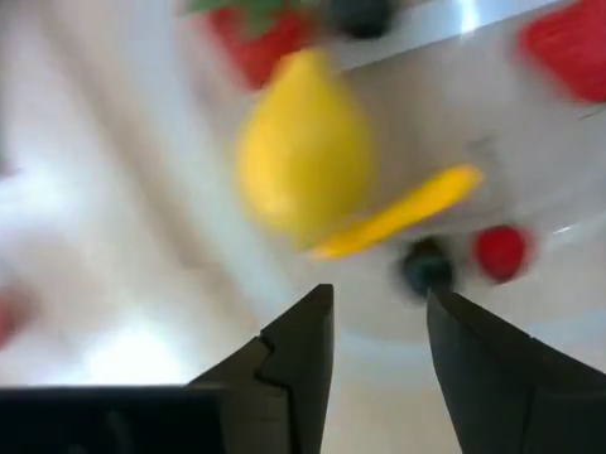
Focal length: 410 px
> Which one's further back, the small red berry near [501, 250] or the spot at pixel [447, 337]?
small red berry near [501, 250]
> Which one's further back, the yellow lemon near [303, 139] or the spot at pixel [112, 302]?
spot at pixel [112, 302]
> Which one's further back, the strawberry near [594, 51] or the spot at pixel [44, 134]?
spot at pixel [44, 134]
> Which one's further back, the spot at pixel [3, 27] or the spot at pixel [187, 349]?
spot at pixel [187, 349]
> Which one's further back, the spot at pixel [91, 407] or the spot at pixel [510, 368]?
spot at pixel [510, 368]
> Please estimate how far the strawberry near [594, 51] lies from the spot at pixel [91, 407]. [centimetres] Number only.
16.4
